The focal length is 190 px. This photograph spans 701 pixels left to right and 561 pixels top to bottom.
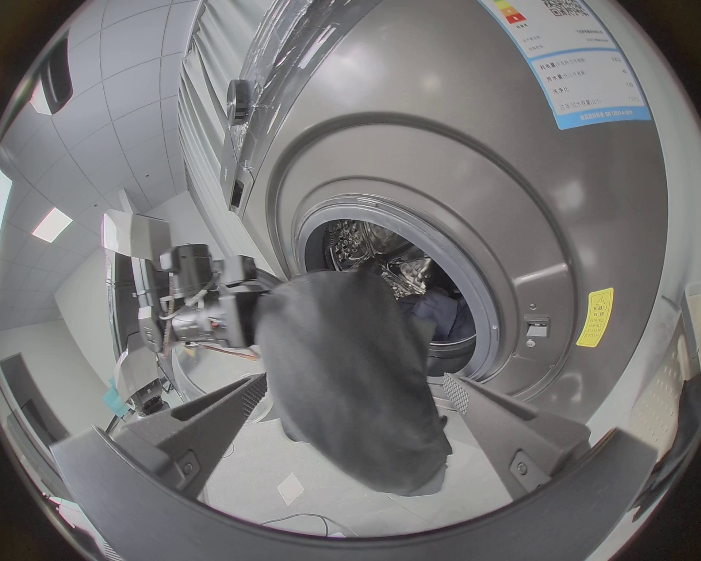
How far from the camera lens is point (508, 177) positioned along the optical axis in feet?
0.258

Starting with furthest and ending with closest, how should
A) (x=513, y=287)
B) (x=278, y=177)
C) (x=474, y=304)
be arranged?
(x=278, y=177) > (x=474, y=304) > (x=513, y=287)

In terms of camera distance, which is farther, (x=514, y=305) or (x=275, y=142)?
(x=275, y=142)

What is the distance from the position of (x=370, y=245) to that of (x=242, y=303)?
20.11 inches

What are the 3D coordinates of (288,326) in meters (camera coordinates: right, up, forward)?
(-0.050, -0.038, 0.145)

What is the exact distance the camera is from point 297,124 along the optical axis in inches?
5.54

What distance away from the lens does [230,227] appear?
154.1cm

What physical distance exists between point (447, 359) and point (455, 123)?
0.321m

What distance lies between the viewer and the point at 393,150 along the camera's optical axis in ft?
0.383

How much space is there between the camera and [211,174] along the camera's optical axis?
1231mm

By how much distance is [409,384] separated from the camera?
15.7 cm

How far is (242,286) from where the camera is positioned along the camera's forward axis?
0.602ft

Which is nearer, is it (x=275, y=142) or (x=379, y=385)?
(x=379, y=385)

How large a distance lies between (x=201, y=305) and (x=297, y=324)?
132mm

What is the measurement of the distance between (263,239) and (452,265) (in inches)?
14.36

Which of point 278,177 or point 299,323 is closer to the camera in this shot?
point 299,323

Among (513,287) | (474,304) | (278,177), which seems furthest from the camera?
(278,177)

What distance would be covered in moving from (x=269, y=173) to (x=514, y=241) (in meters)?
0.266

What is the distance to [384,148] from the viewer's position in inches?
4.72

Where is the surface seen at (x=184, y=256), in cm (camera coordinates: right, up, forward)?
(-19.7, 2.6, 17.8)

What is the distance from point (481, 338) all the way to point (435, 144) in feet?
0.559

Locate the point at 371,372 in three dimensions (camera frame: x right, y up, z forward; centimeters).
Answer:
(1.7, -7.7, 14.6)

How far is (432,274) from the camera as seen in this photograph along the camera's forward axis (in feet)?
1.895
